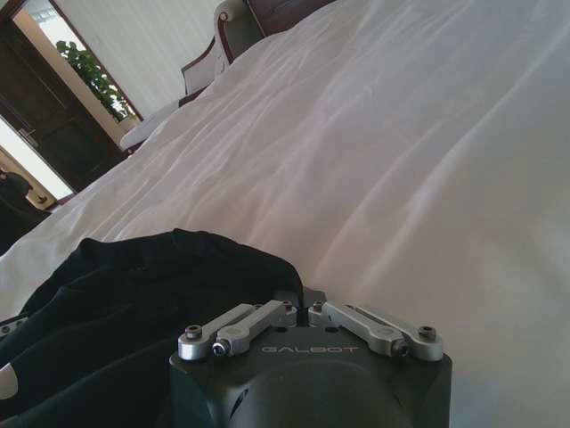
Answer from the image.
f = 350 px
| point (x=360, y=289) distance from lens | 7.3 in. |
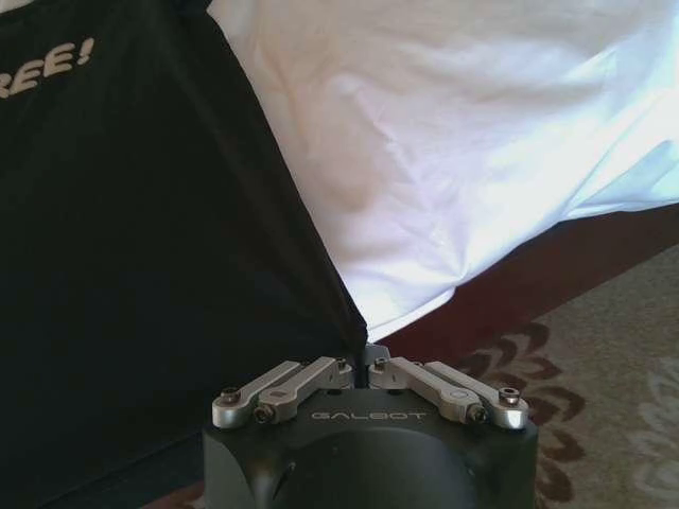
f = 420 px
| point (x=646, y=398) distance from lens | 25.8 in. |
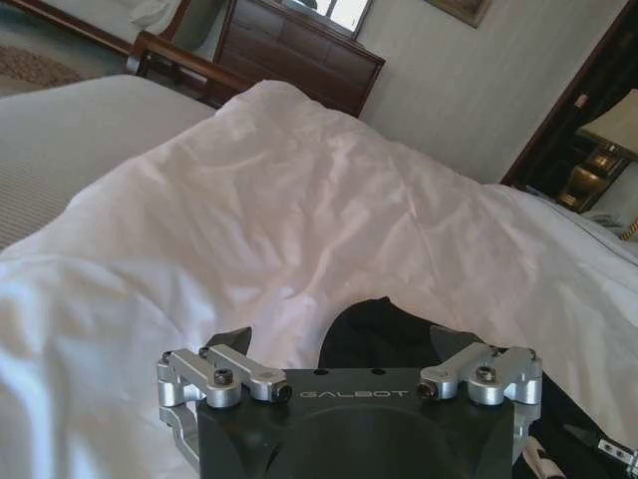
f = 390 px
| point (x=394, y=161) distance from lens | 46.9 in. |
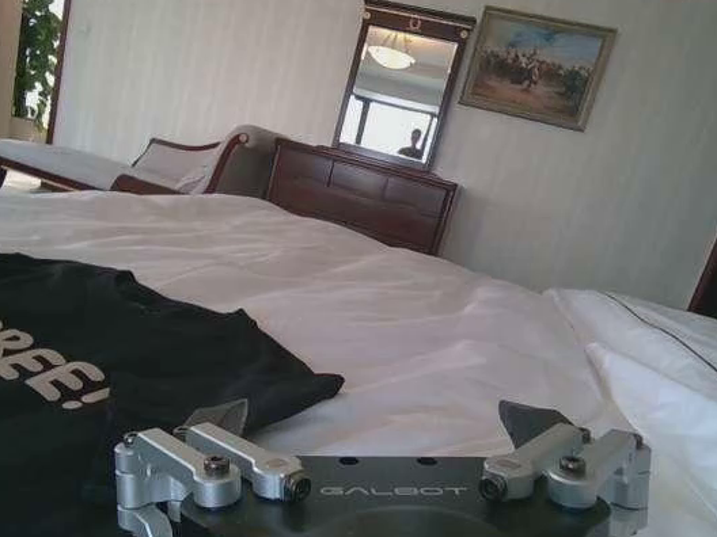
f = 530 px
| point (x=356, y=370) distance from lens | 23.6 in. |
